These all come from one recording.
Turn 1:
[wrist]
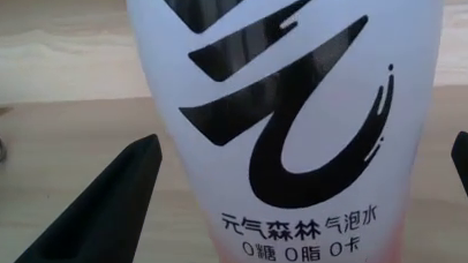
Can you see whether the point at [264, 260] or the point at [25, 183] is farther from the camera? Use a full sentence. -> Comparing the point at [264, 260] with the point at [25, 183], the object at greater depth is the point at [25, 183].
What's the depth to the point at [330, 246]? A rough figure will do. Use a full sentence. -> The estimated depth of the point at [330, 246] from the camera is 77 millimeters.
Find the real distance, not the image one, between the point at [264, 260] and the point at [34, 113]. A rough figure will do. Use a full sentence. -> The actual distance between the point at [264, 260] and the point at [34, 113] is close to 531 millimeters.
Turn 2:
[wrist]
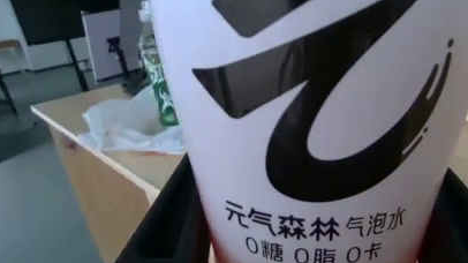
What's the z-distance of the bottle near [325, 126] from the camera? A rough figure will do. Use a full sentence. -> Along the camera's viewing axis, the bottle near [325, 126] is 61 millimeters out.
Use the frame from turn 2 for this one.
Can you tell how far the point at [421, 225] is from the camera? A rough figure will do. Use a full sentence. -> The point at [421, 225] has a depth from the camera of 80 millimeters.
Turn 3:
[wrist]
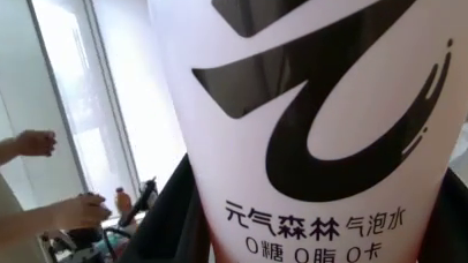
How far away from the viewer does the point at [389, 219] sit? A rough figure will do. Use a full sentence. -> Seen from the camera, the point at [389, 219] lies at a depth of 70 millimeters.
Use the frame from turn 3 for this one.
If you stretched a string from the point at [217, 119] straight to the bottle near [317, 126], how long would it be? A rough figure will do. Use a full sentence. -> Between the point at [217, 119] and the bottle near [317, 126], the distance is 17 millimeters.
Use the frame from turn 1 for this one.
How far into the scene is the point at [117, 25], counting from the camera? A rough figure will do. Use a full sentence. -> The point at [117, 25] appears at a camera distance of 481 millimeters.
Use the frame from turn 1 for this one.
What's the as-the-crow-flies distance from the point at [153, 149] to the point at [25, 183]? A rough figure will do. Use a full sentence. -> The vector from the point at [153, 149] to the point at [25, 183] has a length of 289 millimeters.
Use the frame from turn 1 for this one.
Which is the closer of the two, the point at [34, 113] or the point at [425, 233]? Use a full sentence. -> Between the point at [34, 113] and the point at [425, 233], the one that comes first in depth is the point at [425, 233].
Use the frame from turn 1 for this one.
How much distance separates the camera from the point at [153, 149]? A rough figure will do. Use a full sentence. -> The distance between the lens and the point at [153, 149] is 116 millimeters.
